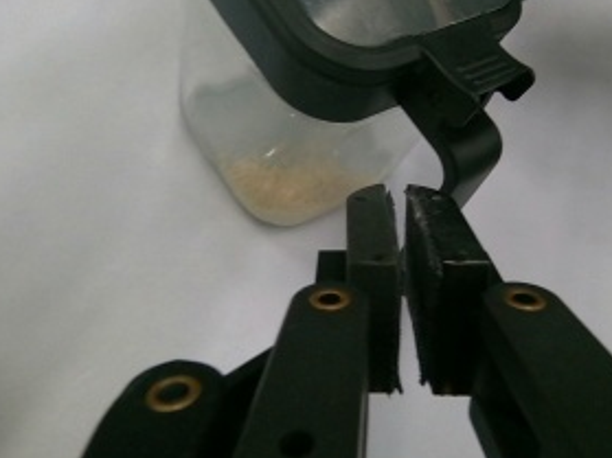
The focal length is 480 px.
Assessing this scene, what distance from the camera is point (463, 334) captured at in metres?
0.079

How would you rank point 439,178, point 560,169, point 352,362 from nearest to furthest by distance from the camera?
point 352,362, point 439,178, point 560,169

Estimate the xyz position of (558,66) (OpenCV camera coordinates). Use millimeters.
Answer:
(145, -93, 259)

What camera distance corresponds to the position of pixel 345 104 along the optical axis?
0.110 meters

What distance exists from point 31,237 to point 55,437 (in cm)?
5.9

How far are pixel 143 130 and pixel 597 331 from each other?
0.199 m

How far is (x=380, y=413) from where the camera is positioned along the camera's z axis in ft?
0.513

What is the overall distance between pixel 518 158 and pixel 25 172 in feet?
0.665

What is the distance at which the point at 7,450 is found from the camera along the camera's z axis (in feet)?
0.429

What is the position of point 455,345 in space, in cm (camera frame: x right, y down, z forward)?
(2.5, 2.0, 7.9)

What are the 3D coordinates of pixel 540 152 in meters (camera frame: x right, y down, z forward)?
(0.117, -0.038, 0.227)

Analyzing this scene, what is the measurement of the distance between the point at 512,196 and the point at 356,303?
0.543 feet

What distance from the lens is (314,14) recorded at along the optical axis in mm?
102

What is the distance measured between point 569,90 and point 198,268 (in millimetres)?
222

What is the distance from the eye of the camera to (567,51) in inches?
10.49

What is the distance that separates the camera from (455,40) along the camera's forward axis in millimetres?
110

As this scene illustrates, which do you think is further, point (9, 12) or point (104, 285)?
point (9, 12)

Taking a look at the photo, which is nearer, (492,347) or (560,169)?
(492,347)

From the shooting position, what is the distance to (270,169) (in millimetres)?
172

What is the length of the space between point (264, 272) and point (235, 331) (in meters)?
0.023

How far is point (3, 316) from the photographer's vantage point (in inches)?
5.66

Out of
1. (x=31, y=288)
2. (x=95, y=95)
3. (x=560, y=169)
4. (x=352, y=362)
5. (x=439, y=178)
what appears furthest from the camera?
(x=560, y=169)

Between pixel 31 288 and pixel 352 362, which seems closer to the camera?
pixel 352 362
